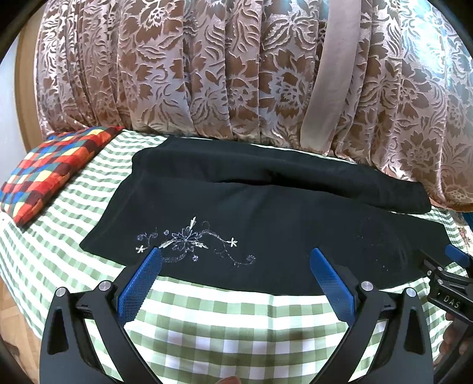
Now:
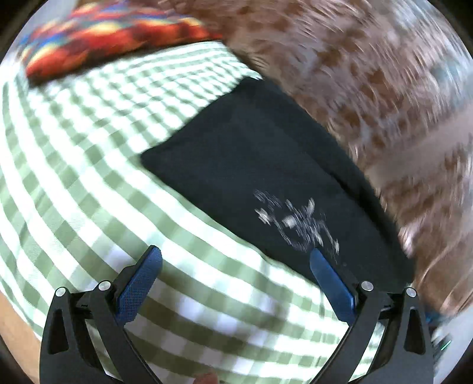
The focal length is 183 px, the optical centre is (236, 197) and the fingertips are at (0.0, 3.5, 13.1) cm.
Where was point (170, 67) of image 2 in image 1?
[93, 177]
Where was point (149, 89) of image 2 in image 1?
[82, 203]
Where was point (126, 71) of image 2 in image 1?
[68, 197]
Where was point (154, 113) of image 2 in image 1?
[86, 217]
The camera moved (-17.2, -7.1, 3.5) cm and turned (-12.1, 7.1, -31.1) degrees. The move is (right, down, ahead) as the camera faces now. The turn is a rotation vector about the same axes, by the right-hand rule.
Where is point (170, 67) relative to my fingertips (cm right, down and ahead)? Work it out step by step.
Match in image 1: (93, 177)
Lens distortion: too large to triangulate
Estimated depth: about 21.2 cm
Right of the camera: about -10.1 cm
Down from the camera: about -19.8 cm
Offset = (right, down, depth) - fingertips = (-10.1, -19.8, 21.2) - (0.0, 3.5, 13.1) = (-10.1, -23.3, 8.1) cm
Would the fingertips close on that exact spot? no
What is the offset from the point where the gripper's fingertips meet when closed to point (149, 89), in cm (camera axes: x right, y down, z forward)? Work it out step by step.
Match in image 1: (82, 203)
Lens distortion: too large to triangulate
Estimated depth: about 15.9 cm
Right of the camera: about -9.7 cm
Down from the camera: about -11.9 cm
Offset = (right, down, depth) - fingertips = (-9.7, -11.9, 15.9) - (0.0, 3.5, 13.1) = (-9.7, -15.4, 2.8) cm
Would the fingertips close on that exact spot? no
